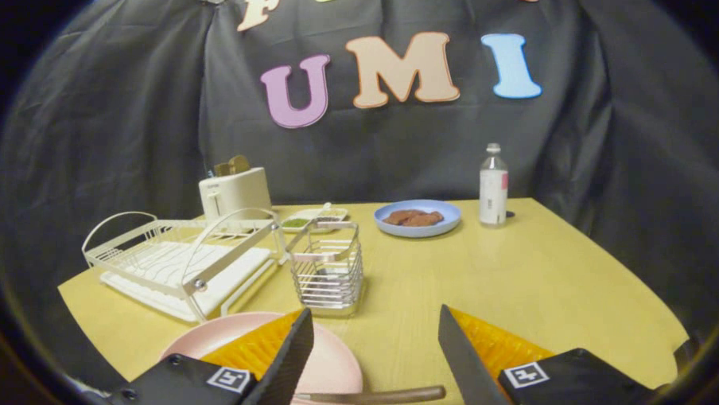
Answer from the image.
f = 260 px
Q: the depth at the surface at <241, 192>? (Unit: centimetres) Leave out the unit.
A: 62.5
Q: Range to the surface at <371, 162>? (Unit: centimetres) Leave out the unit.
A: 89.8
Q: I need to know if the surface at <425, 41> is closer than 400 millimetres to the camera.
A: no
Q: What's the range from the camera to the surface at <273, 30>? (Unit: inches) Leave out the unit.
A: 33.3
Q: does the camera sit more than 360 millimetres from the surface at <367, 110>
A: yes
